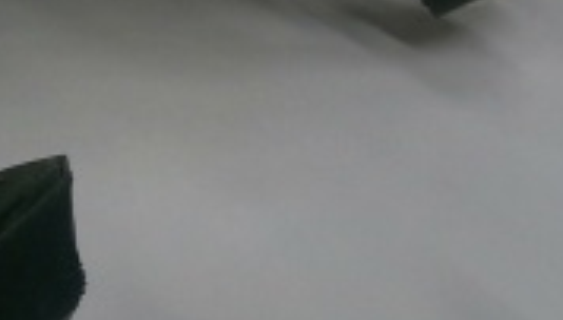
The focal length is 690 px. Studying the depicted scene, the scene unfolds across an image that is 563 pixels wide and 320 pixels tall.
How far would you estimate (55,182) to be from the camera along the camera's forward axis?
8.5 centimetres

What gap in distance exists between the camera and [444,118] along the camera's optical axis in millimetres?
230

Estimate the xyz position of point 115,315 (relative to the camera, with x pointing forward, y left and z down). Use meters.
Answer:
(0.169, 0.040, 0.038)

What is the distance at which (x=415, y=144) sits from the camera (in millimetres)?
220

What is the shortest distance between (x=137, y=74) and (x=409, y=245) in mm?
113

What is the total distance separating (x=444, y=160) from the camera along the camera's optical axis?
0.21 m

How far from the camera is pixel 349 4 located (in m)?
0.28

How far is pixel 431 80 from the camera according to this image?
9.67 inches

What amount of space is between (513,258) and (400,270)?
0.107 ft

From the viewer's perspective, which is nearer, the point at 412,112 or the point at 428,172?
the point at 428,172

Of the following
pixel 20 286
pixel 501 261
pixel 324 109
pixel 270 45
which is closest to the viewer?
pixel 20 286

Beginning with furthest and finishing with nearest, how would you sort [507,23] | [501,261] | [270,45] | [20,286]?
[507,23] > [270,45] > [501,261] > [20,286]

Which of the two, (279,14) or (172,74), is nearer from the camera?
(172,74)

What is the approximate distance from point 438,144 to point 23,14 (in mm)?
164

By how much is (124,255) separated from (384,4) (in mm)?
158

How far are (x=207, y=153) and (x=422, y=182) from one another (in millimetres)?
66

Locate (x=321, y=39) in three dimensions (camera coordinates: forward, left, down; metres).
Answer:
(0.262, -0.015, -0.046)

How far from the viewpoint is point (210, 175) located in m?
0.21

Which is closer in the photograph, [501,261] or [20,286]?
[20,286]

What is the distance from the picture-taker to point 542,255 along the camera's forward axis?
18.9 centimetres

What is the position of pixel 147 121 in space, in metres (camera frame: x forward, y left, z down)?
(0.222, 0.043, -0.012)

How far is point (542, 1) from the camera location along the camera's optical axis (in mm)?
291

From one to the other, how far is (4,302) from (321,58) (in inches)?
7.52
